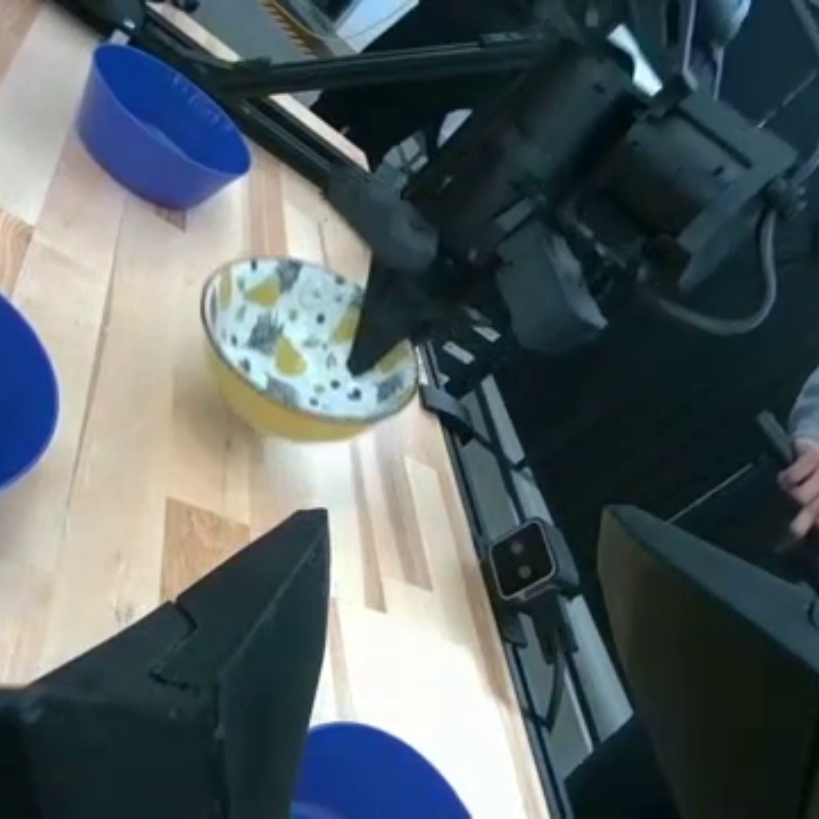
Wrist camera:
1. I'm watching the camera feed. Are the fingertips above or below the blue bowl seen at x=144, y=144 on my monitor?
In the image, the fingertips are below the blue bowl seen at x=144, y=144.
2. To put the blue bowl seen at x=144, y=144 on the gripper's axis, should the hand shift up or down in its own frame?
Go up.
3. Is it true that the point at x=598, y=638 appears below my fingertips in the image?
Yes.
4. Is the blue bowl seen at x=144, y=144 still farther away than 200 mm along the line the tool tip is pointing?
Yes.
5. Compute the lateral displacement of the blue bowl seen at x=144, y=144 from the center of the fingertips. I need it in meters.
Around 0.180 m to the left.
